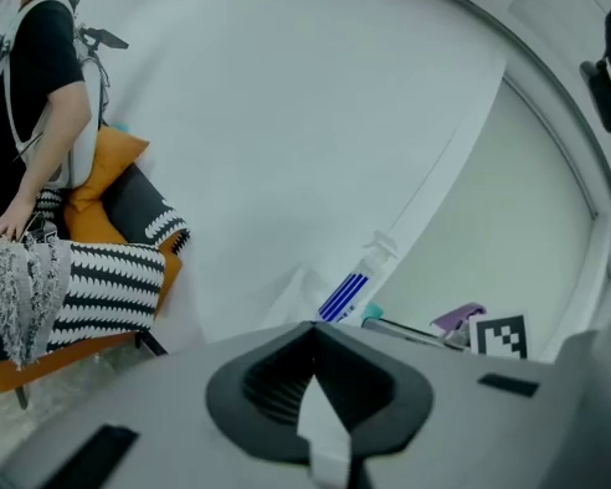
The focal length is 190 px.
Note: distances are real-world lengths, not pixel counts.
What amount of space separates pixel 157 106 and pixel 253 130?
61.0 cm

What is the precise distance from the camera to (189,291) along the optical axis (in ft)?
2.12

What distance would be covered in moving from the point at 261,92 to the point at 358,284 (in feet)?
2.50

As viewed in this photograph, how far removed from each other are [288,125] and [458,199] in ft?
2.60

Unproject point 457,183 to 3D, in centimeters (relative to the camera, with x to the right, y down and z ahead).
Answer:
(69.3, -27.3, 67.7)

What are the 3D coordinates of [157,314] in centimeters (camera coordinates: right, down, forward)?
(-63.4, 30.8, 67.1)

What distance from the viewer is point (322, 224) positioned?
583 mm

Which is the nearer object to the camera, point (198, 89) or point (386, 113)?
point (386, 113)

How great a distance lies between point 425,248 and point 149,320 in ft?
3.41

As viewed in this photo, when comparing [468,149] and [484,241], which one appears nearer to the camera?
[468,149]

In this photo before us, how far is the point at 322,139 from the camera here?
0.57m

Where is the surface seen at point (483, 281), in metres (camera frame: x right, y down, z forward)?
(0.857, 0.194, 0.689)

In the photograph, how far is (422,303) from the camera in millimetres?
725

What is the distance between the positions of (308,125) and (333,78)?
242 millimetres

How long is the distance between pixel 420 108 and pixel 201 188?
0.87m

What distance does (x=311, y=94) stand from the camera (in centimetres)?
57.0

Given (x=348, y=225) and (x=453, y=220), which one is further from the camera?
(x=453, y=220)

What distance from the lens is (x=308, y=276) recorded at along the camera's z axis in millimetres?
575

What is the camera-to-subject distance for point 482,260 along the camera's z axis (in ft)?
2.24

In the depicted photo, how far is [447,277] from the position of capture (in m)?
0.71

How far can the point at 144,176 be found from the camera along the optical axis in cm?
63.6
